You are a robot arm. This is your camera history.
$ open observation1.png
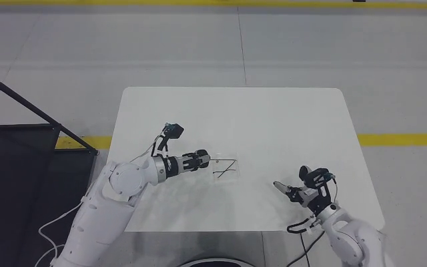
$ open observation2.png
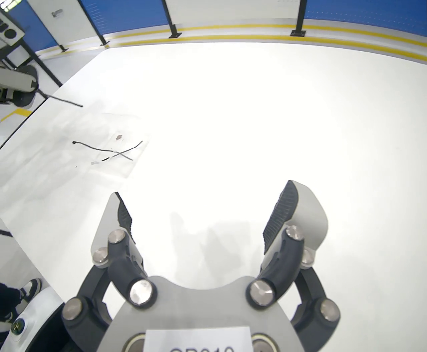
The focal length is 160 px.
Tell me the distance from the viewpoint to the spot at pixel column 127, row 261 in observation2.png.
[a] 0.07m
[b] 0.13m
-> [a]
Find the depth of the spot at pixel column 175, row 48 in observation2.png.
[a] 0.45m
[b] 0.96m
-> [a]
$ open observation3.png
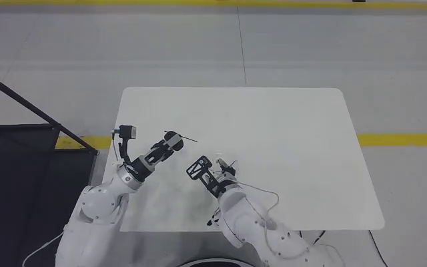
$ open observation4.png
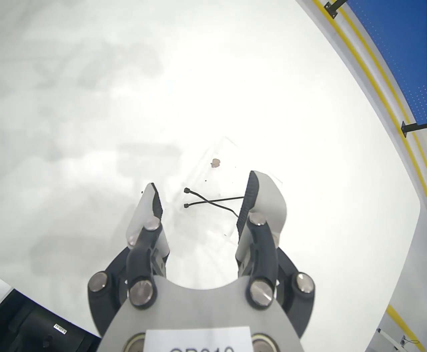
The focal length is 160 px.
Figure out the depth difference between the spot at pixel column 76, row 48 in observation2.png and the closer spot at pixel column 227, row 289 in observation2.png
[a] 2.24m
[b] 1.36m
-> [a]
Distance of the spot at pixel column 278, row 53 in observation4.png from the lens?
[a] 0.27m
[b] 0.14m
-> [a]
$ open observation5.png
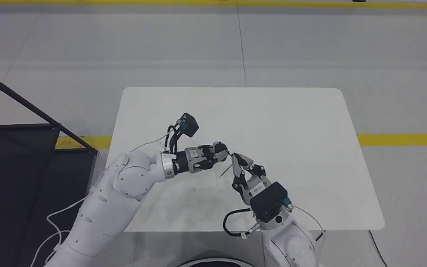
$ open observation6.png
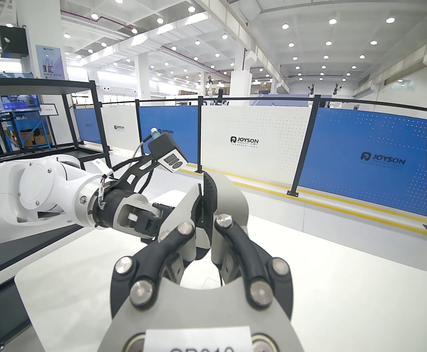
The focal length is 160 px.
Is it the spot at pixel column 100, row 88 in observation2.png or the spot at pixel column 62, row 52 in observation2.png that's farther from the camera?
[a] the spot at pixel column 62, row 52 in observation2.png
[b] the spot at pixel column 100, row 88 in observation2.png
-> [a]
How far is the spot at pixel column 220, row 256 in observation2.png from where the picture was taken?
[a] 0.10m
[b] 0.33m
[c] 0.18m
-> [c]
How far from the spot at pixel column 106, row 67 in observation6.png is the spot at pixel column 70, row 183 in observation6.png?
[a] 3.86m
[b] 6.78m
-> [b]
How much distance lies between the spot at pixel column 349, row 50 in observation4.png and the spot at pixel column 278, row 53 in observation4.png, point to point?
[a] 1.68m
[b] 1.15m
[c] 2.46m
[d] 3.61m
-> [a]
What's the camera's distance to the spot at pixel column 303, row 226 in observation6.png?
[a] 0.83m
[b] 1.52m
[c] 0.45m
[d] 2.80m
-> [b]
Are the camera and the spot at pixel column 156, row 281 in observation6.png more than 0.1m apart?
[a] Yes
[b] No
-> [b]
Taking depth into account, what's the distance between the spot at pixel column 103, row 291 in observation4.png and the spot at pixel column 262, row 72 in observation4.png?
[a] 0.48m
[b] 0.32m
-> [b]
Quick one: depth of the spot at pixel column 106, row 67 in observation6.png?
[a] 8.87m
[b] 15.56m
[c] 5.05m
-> [c]
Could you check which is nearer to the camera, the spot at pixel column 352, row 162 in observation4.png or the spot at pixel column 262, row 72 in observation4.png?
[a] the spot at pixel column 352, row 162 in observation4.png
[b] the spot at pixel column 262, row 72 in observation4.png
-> [b]
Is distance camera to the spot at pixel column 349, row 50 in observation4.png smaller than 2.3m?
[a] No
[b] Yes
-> [b]
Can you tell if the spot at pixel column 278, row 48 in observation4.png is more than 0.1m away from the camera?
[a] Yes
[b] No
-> [a]
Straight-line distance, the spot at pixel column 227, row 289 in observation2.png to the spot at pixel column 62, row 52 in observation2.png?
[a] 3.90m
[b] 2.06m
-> [a]
